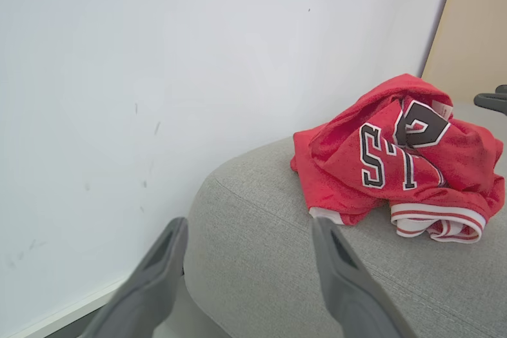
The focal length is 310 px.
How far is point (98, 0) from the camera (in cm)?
36.7
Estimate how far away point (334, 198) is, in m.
0.339
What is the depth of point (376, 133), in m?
0.305
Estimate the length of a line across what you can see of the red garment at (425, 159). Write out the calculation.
Actual size ≈ 22.5 cm
Opposite edges: (297, 132), (496, 174)
Apparent size = √((496 − 297)² + (174 − 132)²) = 203 px
